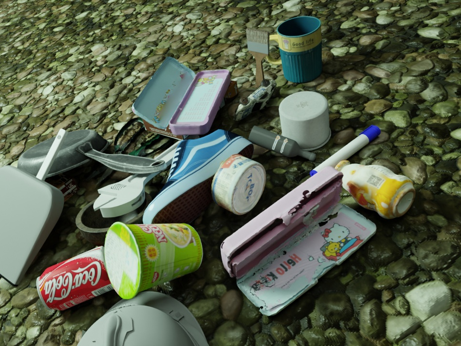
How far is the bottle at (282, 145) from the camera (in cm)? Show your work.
Edges: (249, 132), (315, 158)
Actual size ~ 11.8 cm
Size in pixels = sqrt((315 - 249)**2 + (158 - 132)**2) = 71 px
Focal length ~ 440 px
Depth = focal length * actual size / size in pixels = 440 * 11.8 / 71 = 73.1 cm
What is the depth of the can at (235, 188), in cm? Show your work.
Edges: (250, 159), (225, 209)
Actual size ~ 8.5 cm
Size in pixels = sqrt((250 - 225)**2 + (209 - 159)**2) = 56 px
Depth = focal length * actual size / size in pixels = 440 * 8.5 / 56 = 66.8 cm
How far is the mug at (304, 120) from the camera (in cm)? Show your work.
Edges: (306, 91), (307, 150)
Actual size ~ 10.3 cm
Size in pixels = sqrt((307 - 306)**2 + (150 - 91)**2) = 59 px
Depth = focal length * actual size / size in pixels = 440 * 10.3 / 59 = 76.8 cm
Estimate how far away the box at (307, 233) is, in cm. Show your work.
Edges: (222, 261), (342, 172)
Actual size ~ 19.5 cm
Size in pixels = sqrt((342 - 222)**2 + (261 - 172)**2) = 149 px
Depth = focal length * actual size / size in pixels = 440 * 19.5 / 149 = 57.6 cm
